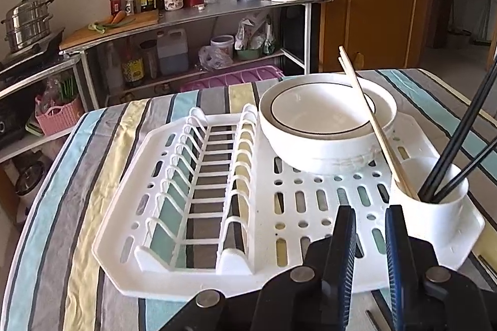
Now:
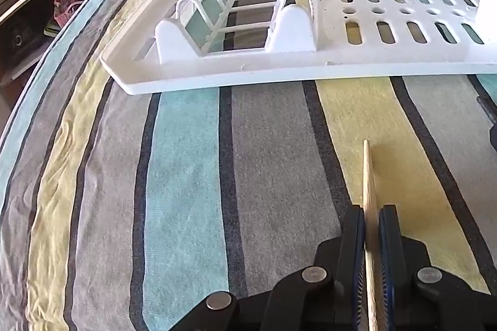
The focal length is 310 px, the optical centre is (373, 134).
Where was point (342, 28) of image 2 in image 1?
[273, 248]
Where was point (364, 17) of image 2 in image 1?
[290, 234]
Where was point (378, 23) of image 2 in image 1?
[302, 239]
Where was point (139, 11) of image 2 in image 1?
[114, 198]
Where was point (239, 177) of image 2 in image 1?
out of view
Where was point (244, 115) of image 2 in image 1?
hidden
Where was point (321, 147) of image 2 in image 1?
out of view
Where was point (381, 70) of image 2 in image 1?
hidden
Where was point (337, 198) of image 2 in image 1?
out of view
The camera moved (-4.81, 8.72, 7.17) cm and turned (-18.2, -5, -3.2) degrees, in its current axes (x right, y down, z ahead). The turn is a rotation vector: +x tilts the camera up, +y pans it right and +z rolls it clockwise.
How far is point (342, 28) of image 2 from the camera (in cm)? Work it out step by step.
Same point in image 1: (273, 248)
Lens distortion: too large to triangulate
Depth by eye ≈ 21.1 cm
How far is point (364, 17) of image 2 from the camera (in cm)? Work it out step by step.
Same point in image 1: (290, 234)
Lens distortion: too large to triangulate
Depth by eye ≈ 22.3 cm
